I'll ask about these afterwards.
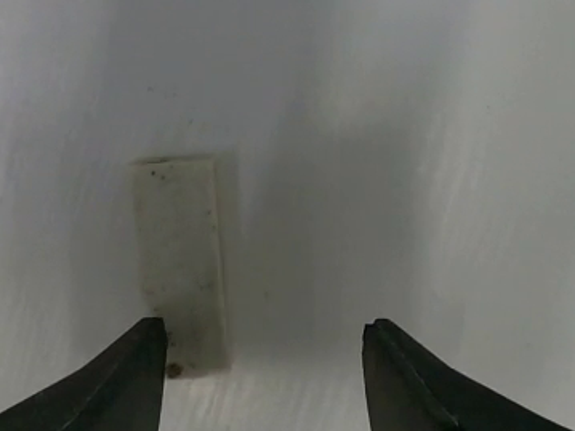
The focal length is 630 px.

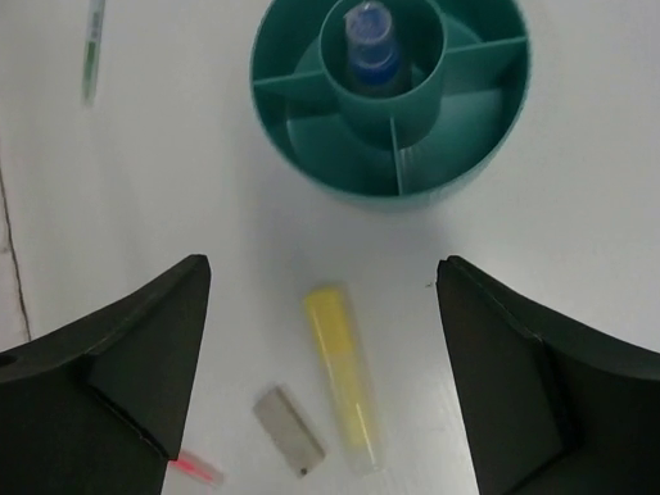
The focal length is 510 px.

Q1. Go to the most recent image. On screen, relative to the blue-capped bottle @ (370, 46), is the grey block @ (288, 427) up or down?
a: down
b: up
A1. a: down

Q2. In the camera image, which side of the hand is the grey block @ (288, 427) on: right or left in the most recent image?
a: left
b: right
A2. a: left

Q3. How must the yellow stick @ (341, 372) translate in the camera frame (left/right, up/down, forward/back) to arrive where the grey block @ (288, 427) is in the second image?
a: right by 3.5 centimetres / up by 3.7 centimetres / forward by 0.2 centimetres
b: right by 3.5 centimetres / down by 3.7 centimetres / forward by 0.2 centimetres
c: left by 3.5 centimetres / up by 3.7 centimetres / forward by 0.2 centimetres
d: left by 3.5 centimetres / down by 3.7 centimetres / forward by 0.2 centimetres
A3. d: left by 3.5 centimetres / down by 3.7 centimetres / forward by 0.2 centimetres

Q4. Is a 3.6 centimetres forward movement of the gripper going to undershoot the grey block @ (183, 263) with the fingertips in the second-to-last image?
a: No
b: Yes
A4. a: No

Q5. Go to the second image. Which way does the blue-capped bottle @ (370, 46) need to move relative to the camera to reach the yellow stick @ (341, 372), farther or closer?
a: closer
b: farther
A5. b: farther

